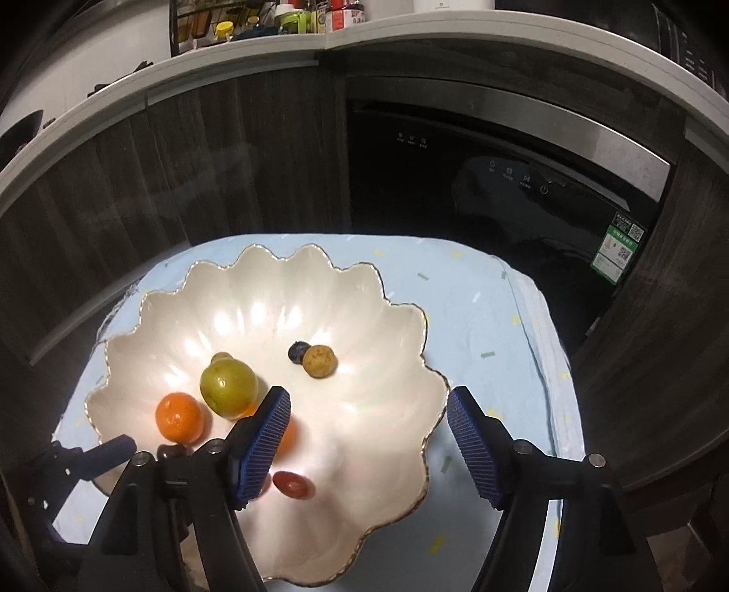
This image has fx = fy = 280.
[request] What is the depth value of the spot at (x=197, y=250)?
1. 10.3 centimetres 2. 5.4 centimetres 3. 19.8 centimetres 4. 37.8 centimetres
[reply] 4. 37.8 centimetres
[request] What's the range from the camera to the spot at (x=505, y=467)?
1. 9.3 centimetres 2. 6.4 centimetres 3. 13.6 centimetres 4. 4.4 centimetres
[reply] 2. 6.4 centimetres
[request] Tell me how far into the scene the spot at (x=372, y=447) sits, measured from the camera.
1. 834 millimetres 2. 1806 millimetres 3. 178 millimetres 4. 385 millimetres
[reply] 3. 178 millimetres
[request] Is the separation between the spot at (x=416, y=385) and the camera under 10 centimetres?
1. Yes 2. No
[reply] 2. No
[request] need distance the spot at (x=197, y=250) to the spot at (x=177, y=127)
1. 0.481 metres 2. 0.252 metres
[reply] 2. 0.252 metres
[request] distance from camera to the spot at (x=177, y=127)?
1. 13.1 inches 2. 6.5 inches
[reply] 1. 13.1 inches
